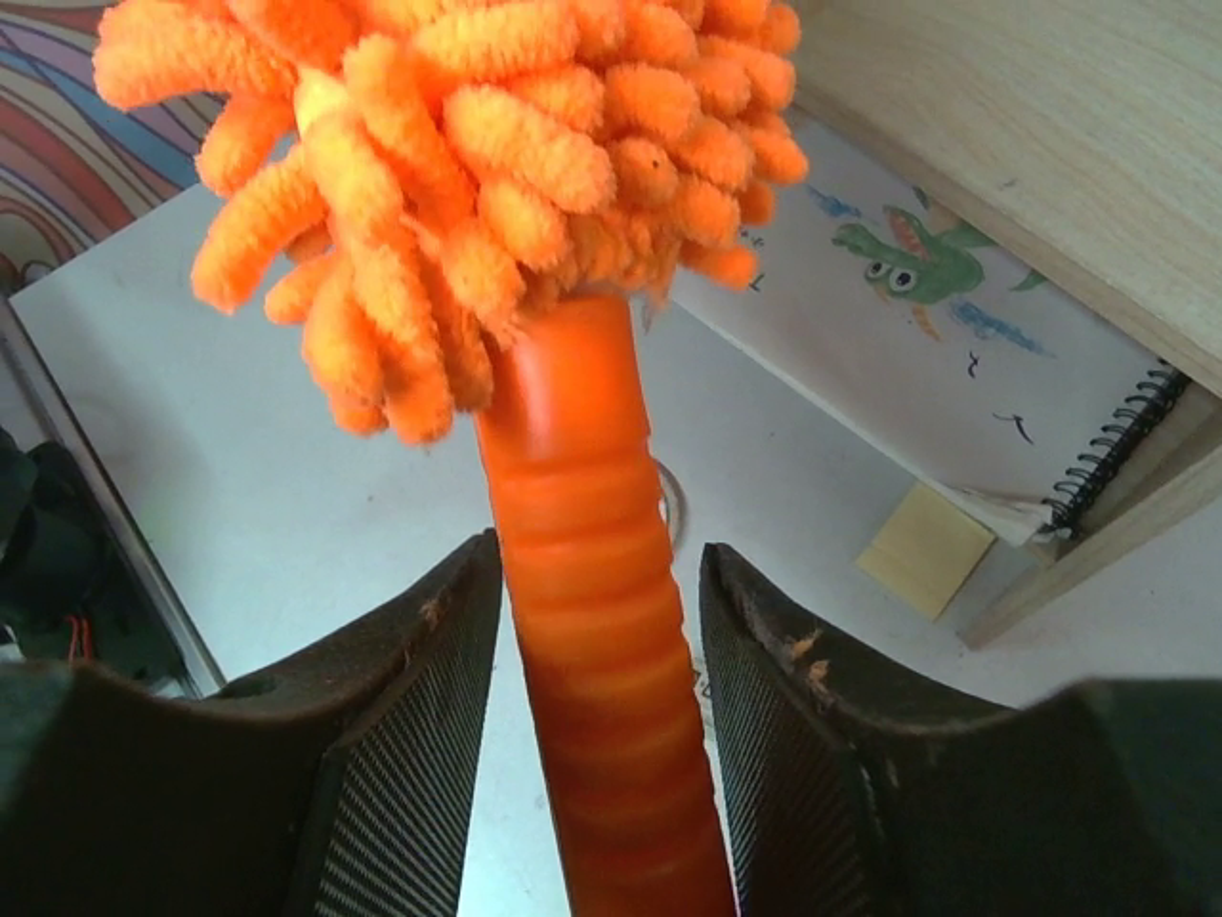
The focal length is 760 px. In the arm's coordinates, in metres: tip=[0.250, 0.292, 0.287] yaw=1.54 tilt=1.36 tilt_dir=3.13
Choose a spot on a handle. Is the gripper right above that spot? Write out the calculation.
Handle: pixel (581, 516)
Spot straight below the gripper: (601, 554)
Error right in the picture ≈ 0.000 m
Error up in the picture ≈ -0.007 m, ignoring height (the point only appears above the landing spot because of the viewpoint)
Picture right, in the arm's axes = (cos(yaw), sin(yaw)) = (cos(1.54), sin(1.54)) = (0.031, 1.000)
Picture up, in the arm's axes = (-sin(yaw), cos(yaw)) = (-1.000, 0.031)
Move = error right × picture right + error up × picture up = 0.000 × (0.031, 1.000) + (-0.007) × (-1.000, 0.031) = (0.007, 0.000) m
Goal = tip + move = (0.250, 0.292) + (0.007, 0.000) = (0.257, 0.292) m
Length of the move = √(0.007² + 0.000²) = 0.007 m
Lined up (within 0.02 m)? 0.007 < 0.02, so yes
